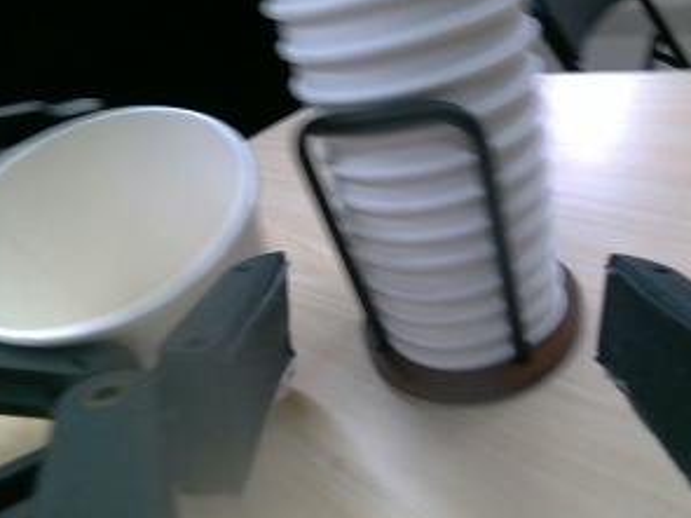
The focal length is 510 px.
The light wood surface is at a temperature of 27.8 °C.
Operator: Give me the depth of the point at x=673, y=83. In cm, please.
Robot: ~40.3 cm
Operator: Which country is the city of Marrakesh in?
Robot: Marrakesh is in Morocco.
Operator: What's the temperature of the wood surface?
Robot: 27.8 °C
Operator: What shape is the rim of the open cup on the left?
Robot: Round, seen as an oval
Operator: Could you work out the distance between the holder at x=408, y=116 and the spot at x=80, y=221? In cm, please.
Robot: ~11.9 cm
Operator: Figure out the depth difference between the point at x=549, y=275 and the closer holder at x=408, y=116
In cm, please.
Robot: ~5.5 cm
Operator: Depth of the spot at x=80, y=221 from the viewer? In cm, please.
Robot: ~18.5 cm
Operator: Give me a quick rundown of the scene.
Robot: A tall stack of white cups or lids stands in a dark wire holder with a round brown base on a light wood surface. An open white cup sits at the left, next to dark gripper fingers. The background is mostly dark, with some black legs or frames at the top right.
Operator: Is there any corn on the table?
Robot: No, there's no corn in view.
